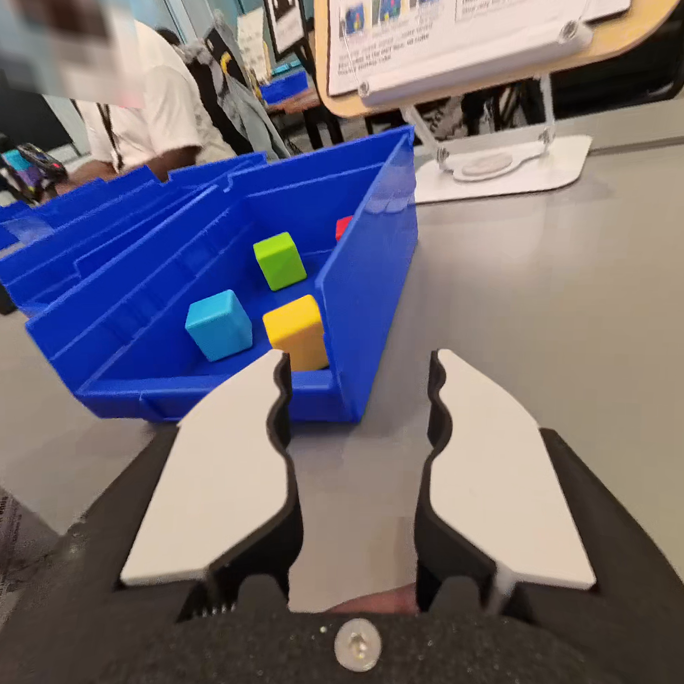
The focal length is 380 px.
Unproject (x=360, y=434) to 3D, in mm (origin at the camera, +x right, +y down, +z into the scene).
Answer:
(13, 58, 229)

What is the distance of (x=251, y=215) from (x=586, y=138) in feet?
1.407

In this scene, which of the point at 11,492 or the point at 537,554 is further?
the point at 11,492

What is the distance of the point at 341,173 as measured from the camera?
411 mm

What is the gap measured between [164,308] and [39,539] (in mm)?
498

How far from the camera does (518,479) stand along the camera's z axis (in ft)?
0.239

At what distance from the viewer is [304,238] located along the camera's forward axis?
1.532 ft

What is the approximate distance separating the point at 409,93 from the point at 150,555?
0.463m

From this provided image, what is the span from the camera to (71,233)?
0.534m

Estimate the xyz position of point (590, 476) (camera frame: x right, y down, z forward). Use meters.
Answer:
(0.052, 0.028, 0.073)

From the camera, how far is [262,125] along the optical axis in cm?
143.2

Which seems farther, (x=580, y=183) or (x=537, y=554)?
(x=580, y=183)

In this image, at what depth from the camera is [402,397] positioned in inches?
9.58

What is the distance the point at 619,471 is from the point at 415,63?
41.6 centimetres

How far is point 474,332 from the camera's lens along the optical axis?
0.272m

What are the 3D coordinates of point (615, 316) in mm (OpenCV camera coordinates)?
(179, -15, 241)

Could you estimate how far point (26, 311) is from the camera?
473 mm

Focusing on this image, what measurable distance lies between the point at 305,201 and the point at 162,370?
23.7 cm

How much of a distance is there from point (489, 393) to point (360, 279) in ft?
0.459

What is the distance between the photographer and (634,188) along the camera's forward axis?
36.5 cm

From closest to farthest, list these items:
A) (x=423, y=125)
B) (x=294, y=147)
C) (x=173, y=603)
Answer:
(x=173, y=603) → (x=423, y=125) → (x=294, y=147)

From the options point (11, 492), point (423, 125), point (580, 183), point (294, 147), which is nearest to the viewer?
point (11, 492)

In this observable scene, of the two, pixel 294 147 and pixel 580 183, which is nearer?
pixel 580 183
